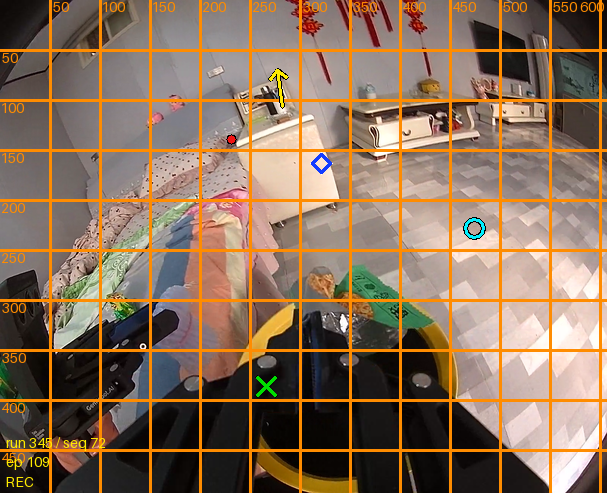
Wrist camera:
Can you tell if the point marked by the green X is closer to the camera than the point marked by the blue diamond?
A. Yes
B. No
A.
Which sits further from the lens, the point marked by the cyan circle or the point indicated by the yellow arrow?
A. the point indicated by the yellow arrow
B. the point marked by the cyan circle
A.
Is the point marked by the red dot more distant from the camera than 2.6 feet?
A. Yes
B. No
A.
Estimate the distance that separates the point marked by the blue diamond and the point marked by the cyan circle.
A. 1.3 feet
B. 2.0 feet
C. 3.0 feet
C.
